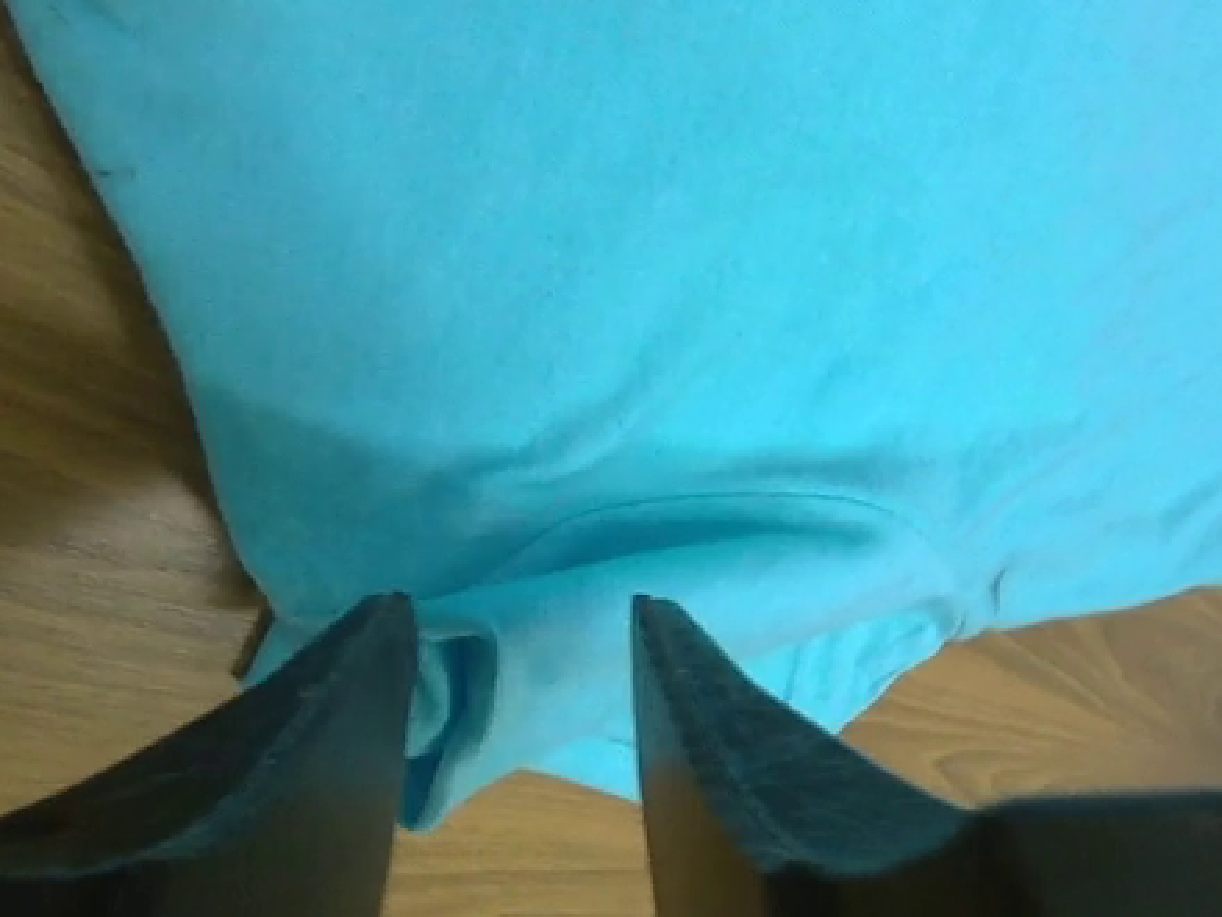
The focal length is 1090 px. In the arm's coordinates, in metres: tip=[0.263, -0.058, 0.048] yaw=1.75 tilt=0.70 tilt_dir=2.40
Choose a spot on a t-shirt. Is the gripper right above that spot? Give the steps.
T-shirt: pixel (873, 240)
Spot straight below the gripper: (405, 516)
Error right in the picture ≈ 0.105 m
Error up in the picture ≈ 0.029 m
Picture right, in the arm's axes = (cos(yaw), sin(yaw)) = (cos(1.75), sin(1.75)) = (-0.178, 0.984)
Picture up, in the arm's axes = (-sin(yaw), cos(yaw)) = (-0.984, -0.178)
Move = error right × picture right + error up × picture up = 0.105 × (-0.178, 0.984) + 0.029 × (-0.984, -0.178) = (-0.047, 0.098) m
New position = tip + move = (0.263, -0.058) + (-0.047, 0.098) = (0.216, 0.040) m
Distance to move = √((-0.047)² + 0.098²) = 0.109 m
Lined up (within 0.02 m)? 0.109 ≥ 0.02, so no
